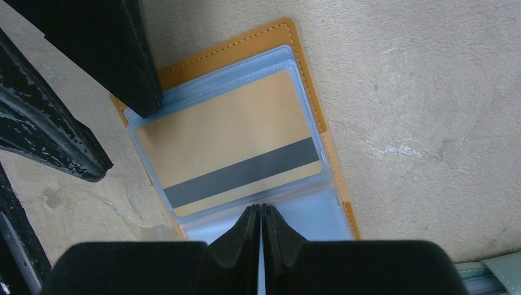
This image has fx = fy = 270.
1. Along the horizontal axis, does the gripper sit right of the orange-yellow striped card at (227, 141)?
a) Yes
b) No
a
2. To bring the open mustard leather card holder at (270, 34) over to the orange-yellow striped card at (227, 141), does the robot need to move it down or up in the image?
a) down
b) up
a
